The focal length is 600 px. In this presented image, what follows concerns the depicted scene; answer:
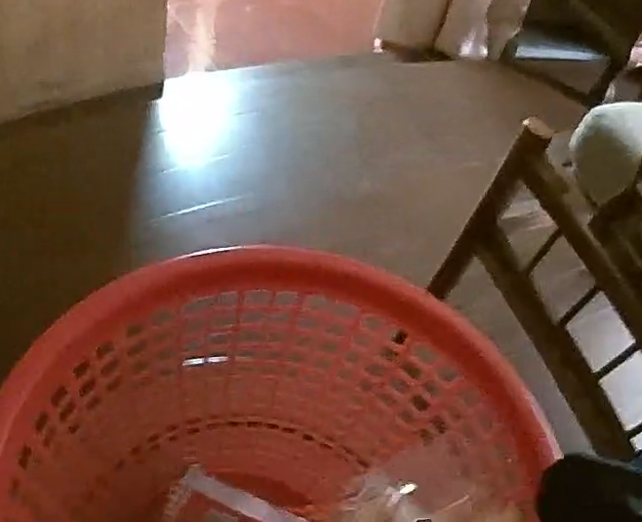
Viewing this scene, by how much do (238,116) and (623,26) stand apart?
42.19 inches

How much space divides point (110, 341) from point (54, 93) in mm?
1222

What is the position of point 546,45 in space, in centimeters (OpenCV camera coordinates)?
(73.8, -72.1, 177.5)

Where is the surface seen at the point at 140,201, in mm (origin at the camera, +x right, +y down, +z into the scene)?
(-316, -112, 1034)

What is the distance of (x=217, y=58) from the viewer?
1.557 m

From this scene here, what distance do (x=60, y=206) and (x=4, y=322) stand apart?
0.264 m

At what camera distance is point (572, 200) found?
563mm

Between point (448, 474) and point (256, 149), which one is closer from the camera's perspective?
point (448, 474)

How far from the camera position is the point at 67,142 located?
3.632 feet

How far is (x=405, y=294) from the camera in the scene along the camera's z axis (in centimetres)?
23.4

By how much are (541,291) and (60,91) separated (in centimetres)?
110.2

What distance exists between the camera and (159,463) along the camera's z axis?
9.54 inches

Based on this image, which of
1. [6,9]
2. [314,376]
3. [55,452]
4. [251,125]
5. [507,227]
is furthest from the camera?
[251,125]

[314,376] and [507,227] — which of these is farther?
[507,227]

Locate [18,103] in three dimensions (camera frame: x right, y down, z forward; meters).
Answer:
(-0.654, -0.380, 1.195)

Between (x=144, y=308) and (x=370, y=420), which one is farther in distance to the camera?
(x=370, y=420)

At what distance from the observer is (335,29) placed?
1.799 metres

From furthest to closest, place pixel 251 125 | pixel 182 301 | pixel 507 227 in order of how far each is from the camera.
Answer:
pixel 251 125, pixel 507 227, pixel 182 301

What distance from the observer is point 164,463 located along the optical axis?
0.244 metres

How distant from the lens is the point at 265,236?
1.037m

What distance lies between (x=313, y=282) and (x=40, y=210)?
86.7 cm

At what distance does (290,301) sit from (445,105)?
4.340 ft

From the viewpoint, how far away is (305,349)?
0.248 m
